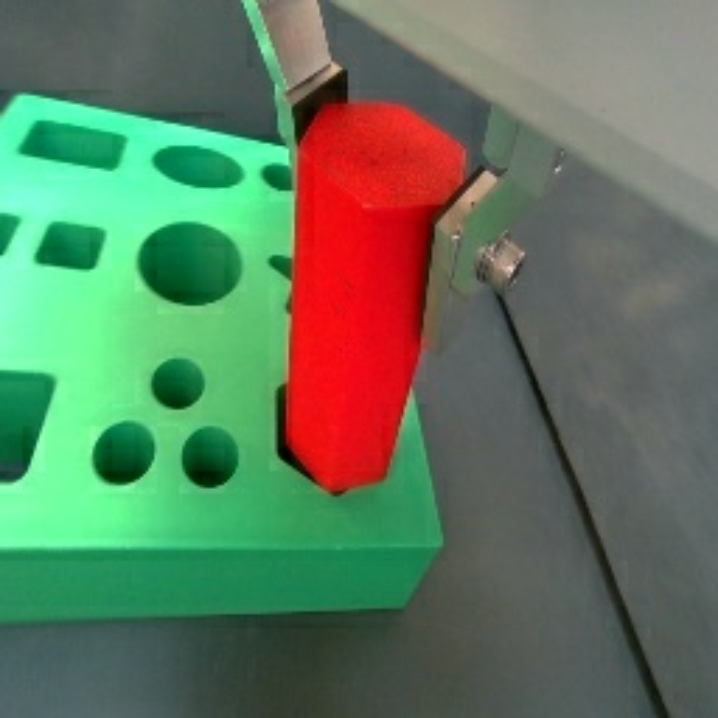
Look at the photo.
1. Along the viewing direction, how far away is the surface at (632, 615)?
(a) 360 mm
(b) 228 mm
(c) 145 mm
b
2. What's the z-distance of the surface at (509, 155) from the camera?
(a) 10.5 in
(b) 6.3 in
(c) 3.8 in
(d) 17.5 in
c
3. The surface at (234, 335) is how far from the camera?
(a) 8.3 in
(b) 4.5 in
a
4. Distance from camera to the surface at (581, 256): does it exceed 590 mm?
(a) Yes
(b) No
b
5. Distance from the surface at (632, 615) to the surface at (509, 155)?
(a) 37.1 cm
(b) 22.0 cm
b
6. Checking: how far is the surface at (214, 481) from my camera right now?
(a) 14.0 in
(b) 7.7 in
b
